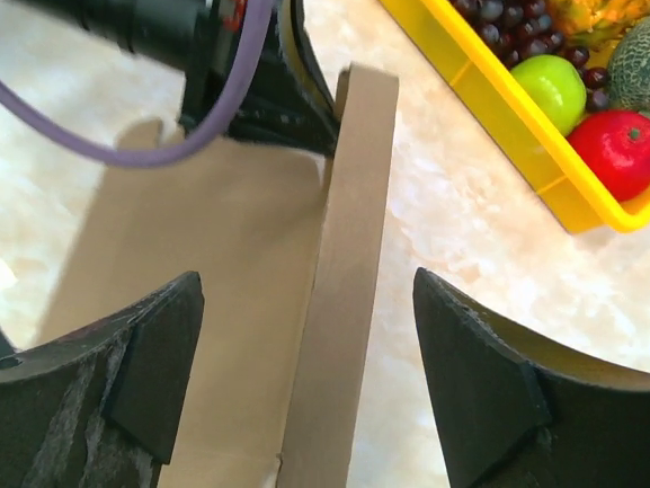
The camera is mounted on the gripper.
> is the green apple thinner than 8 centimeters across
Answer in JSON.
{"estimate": true}
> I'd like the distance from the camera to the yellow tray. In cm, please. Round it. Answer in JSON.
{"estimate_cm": 35}
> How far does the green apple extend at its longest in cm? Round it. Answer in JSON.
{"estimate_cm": 6}
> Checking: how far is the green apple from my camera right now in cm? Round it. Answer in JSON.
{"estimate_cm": 35}
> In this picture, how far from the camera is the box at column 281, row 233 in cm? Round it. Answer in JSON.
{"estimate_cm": 33}
